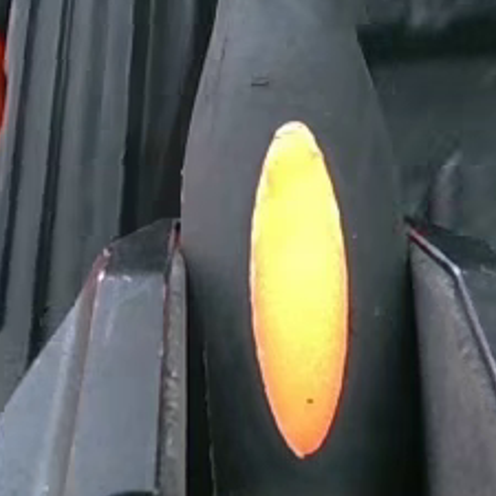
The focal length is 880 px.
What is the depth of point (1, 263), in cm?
12.1
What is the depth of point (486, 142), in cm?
12.2
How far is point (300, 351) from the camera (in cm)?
7.6
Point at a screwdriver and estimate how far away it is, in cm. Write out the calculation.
Location: (292, 256)
Edge pixels: (185, 153), (390, 147)
Apparent span = √((390 - 185)² + (153 - 147)²) = 205 px
Physical span ≈ 2.0 cm
Depth = focal length × physical span / apparent span = 880 × 2.0 / 205 = 8.6 cm
